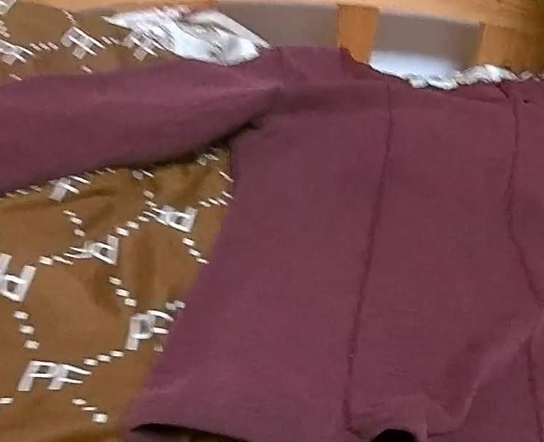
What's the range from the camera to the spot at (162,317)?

The spot at (162,317) sits about 12.6 in away.

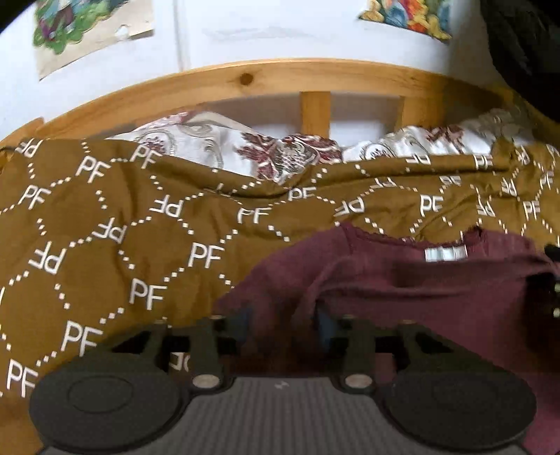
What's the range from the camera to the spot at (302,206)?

The spot at (302,206) sits about 10.8 in away.

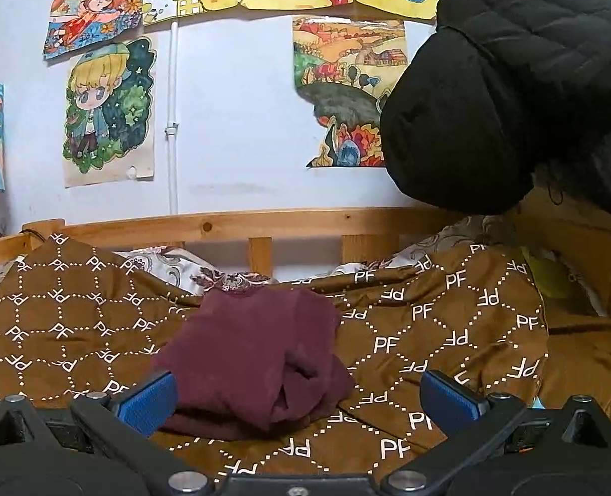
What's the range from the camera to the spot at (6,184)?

The spot at (6,184) sits about 31.3 in away.

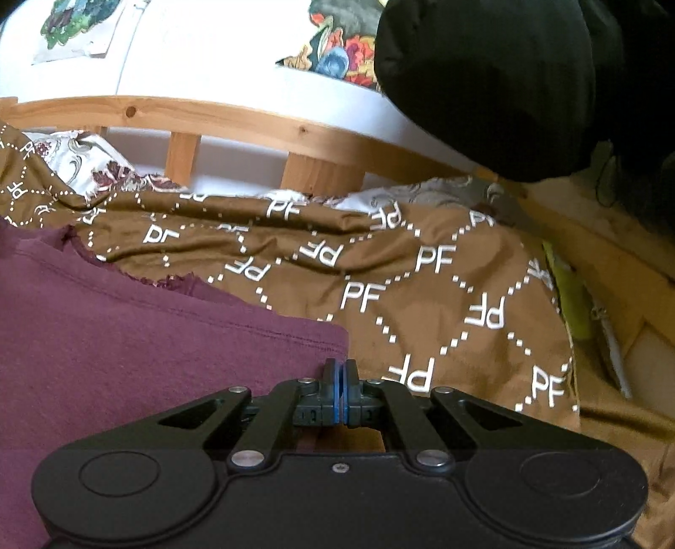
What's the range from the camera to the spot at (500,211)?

The spot at (500,211) sits about 12.9 in away.

